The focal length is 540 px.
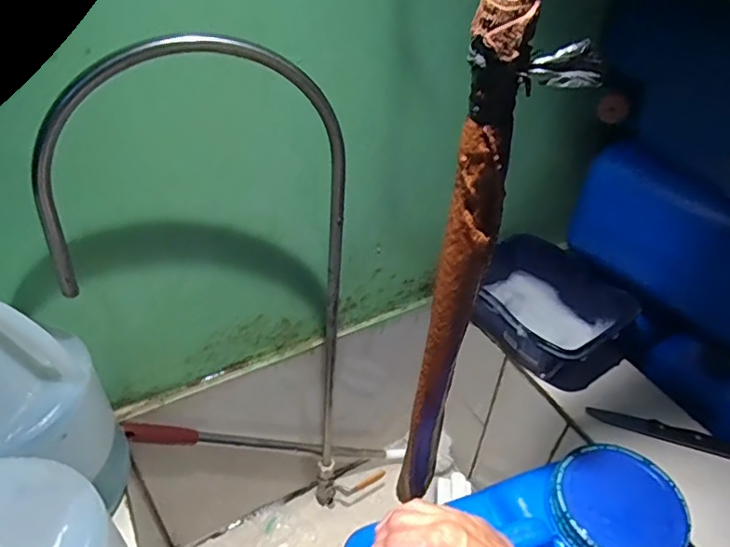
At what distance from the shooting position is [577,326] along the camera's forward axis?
749mm

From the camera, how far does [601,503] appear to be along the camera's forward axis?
1.674 ft

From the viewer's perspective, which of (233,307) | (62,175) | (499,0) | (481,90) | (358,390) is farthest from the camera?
(358,390)

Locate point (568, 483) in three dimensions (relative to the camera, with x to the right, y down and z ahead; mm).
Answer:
(198, 204, 525)

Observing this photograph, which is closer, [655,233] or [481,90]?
[481,90]

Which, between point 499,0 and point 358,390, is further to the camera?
point 358,390

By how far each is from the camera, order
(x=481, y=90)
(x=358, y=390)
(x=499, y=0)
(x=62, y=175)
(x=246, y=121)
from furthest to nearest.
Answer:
(x=358, y=390) → (x=246, y=121) → (x=62, y=175) → (x=481, y=90) → (x=499, y=0)

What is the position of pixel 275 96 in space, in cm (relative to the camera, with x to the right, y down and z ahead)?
(-8.9, -17.6, 53.4)

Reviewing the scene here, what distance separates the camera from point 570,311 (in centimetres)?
76.6

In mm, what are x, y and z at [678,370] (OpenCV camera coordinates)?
(407, 126, 700)

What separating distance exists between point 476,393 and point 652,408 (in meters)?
0.252

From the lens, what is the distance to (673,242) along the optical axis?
0.644 meters

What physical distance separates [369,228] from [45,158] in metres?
0.379

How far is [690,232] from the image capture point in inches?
24.52

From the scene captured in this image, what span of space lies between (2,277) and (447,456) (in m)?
0.745

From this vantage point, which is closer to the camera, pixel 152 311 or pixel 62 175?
pixel 62 175

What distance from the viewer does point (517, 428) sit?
862 millimetres

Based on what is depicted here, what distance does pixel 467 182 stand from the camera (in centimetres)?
33.9

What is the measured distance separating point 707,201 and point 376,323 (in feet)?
1.402

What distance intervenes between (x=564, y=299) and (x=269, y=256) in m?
0.433

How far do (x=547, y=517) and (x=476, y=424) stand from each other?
1.233 feet

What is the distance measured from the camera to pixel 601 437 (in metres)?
0.642

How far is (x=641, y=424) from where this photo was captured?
0.648 m
